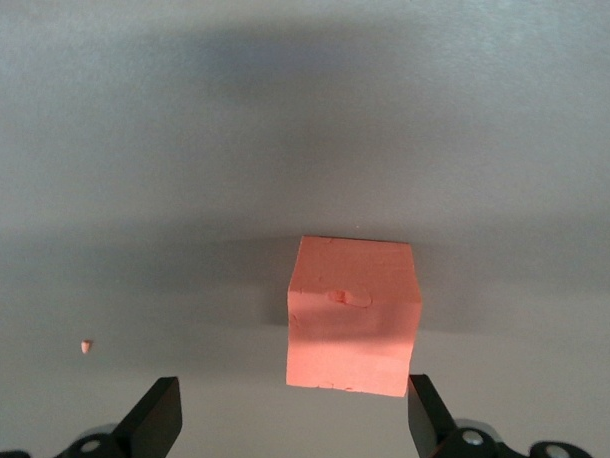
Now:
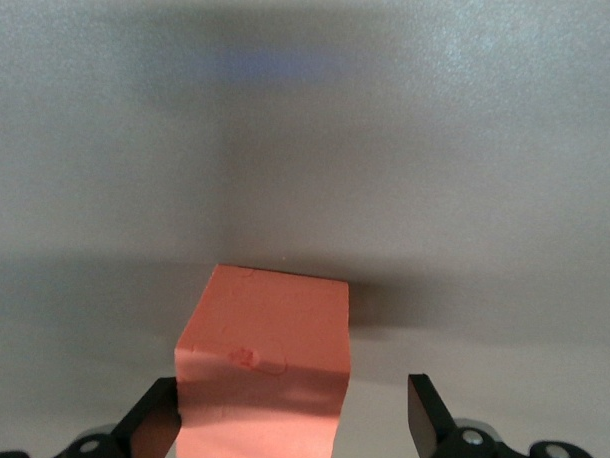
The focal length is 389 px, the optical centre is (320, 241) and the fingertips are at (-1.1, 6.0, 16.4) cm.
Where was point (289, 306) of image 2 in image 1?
[366, 261]
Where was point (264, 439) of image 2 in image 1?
[354, 363]
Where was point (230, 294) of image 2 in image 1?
[318, 255]
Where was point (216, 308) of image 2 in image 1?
[311, 264]
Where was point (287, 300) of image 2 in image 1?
[364, 257]
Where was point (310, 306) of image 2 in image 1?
[383, 260]
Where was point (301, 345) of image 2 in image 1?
[382, 286]
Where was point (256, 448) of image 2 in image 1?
[348, 371]
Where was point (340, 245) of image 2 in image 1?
[403, 212]
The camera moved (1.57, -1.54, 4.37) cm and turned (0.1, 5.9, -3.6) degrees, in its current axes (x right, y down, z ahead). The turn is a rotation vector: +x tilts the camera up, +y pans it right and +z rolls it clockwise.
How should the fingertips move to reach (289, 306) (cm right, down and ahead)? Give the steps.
Same point in image 1: (366, 261)
Lens distortion: small
Corrected for the turn = (366, 261) rotated by (-0.1, -5.9, 3.6) degrees = (324, 263)
Shift in y = 263 - 306 = -43 px
Pixels from centre = 263 - 241 = 22 px
Depth = (focal length * move down - pixels from centre * move ahead) / shift = (389 * (-1.54) - 22 * 4.37) / (-43) = (-599.06 - 96.14) / (-43) = -695.2 / (-43) = 16.2 cm
Right of the camera = (x - centre x) * depth / focal length = (289 - 320) * 16.2 / 389 = -1.3 cm
Down from the camera = (y - centre y) * depth / focal length = (306 - 241) * 16.2 / 389 = 2.7 cm
Offset = (right, down, depth) - fingertips = (-1.3, 2.7, 16.2) - (-1.1, 6.0, 16.4) = (-0.2, -3.3, -0.2) cm
Between the fingers? no
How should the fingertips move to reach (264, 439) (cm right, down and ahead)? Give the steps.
Same point in image 1: (354, 363)
Lens distortion: small
Corrected for the turn = (354, 363) rotated by (-0.1, -5.9, 3.6) degrees = (306, 364)
Shift in y = 364 - 439 = -75 px
Pixels from centre = 364 - 241 = 123 px
Depth = (focal length * move down - pixels from centre * move ahead) / shift = (389 * (-1.54) - 123 * 4.37) / (-75) = (-599.06 - 537.51) / (-75) = -1136.57 / (-75) = 15.2 cm
Right of the camera = (x - centre x) * depth / focal length = (264 - 320) * 15.2 / 389 = -2.2 cm
Down from the camera = (y - centre y) * depth / focal length = (439 - 241) * 15.2 / 389 = 7.7 cm
Offset = (right, down, depth) - fingertips = (-2.2, 7.7, 15.2) - (-1.1, 6.0, 16.4) = (-1.1, 1.7, -1.2) cm
Between the fingers? maybe
